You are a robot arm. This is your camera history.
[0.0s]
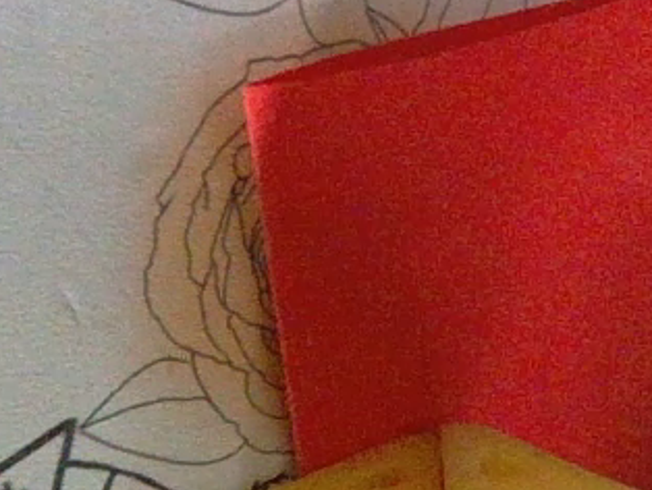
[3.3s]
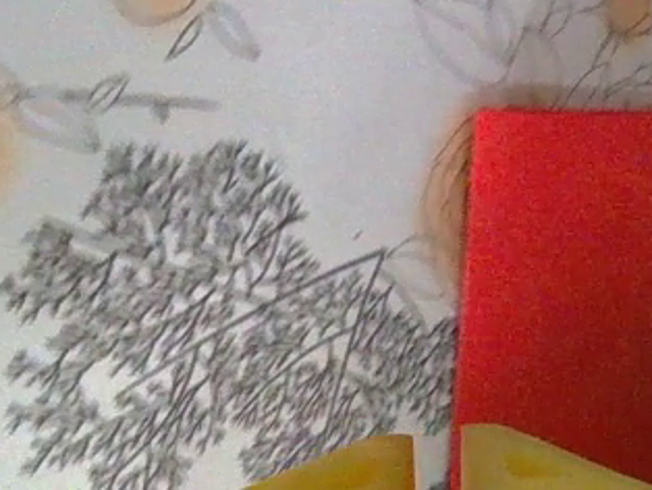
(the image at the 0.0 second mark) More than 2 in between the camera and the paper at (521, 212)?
yes

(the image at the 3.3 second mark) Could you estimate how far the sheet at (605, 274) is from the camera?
~6.8 in

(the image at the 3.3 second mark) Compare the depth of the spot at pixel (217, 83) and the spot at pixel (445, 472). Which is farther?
the spot at pixel (217, 83)

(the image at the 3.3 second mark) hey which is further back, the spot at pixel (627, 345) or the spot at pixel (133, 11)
the spot at pixel (627, 345)

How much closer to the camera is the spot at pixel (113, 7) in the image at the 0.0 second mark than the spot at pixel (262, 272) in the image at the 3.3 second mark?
2.8 in

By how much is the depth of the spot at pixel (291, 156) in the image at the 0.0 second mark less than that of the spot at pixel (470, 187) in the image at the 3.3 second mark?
3.1 in

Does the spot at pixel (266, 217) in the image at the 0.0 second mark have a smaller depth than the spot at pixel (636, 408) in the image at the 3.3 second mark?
yes

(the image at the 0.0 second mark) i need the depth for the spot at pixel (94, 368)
~2.8 in

